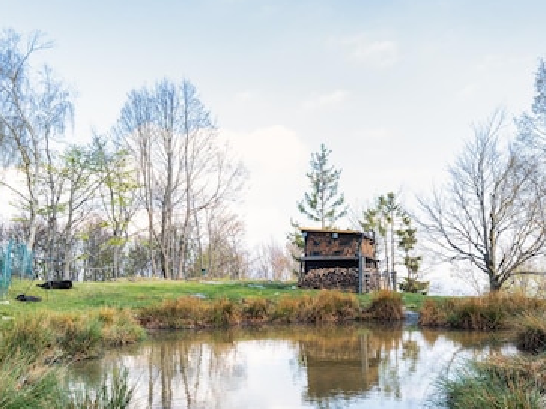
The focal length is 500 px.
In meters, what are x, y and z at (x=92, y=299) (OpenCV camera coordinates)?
(-5.99, 3.20, 16.55)

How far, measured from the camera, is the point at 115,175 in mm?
27325

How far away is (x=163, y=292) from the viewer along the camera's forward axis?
63.5 ft

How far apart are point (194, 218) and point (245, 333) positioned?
2166cm

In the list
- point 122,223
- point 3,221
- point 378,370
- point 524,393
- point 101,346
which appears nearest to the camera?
point 524,393

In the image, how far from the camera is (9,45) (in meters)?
24.1

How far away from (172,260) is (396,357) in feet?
94.3

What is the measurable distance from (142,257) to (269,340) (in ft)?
97.1

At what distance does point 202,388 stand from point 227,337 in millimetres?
5459

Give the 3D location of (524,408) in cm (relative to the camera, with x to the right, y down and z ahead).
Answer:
(216, 175, 410)

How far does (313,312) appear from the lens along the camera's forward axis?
15.3m

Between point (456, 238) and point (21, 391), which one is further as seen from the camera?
point (456, 238)

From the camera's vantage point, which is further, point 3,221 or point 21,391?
point 3,221

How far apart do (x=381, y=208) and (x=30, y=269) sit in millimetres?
22376

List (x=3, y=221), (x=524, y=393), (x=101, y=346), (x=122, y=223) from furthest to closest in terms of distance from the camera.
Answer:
1. (x=3, y=221)
2. (x=122, y=223)
3. (x=101, y=346)
4. (x=524, y=393)

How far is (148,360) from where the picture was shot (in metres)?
9.08

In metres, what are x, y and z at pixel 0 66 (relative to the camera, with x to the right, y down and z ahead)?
(-12.31, -6.16, 23.55)

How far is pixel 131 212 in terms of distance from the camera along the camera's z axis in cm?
3139

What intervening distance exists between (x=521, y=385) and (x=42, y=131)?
25.1 metres

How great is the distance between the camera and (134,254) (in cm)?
3922

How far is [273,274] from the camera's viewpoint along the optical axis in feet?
157

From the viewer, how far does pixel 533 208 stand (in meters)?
23.2

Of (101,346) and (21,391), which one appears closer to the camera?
(21,391)
